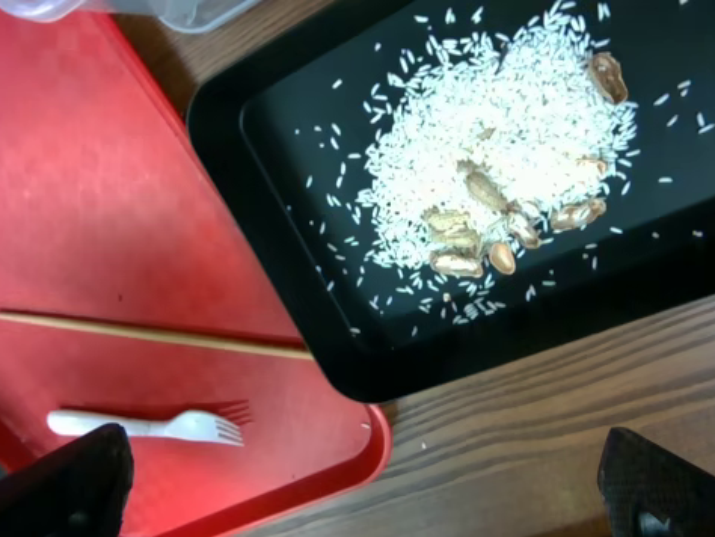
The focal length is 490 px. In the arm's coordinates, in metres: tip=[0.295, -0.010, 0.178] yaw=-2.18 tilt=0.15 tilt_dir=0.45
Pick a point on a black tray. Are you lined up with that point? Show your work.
Black tray: at (712, 42)
Going straight down, the gripper lands at: (412, 218)
Gap right in the picture ~ 0.131 m
Gap up in the picture ~ 0.087 m
Picture right, in the arm's axes = (cos(yaw), sin(yaw)) = (cos(-2.18), sin(-2.18)) = (-0.572, -0.820)
Picture up, in the arm's axes = (-sin(yaw), cos(yaw)) = (0.820, -0.572)
Move = gap right * picture right + gap up * picture up = 0.131 * (-0.572, -0.820) + 0.087 * (0.820, -0.572) = (-0.004, -0.157) m
Goal = tip + move = (0.295, -0.010) + (-0.004, -0.157) = (0.291, -0.167) m
Length of the move = sqrt((-0.004)**2 + (-0.157)**2) = 0.157 m
Lined up (within 0.02 m)? 0.157 >= 0.02, so no
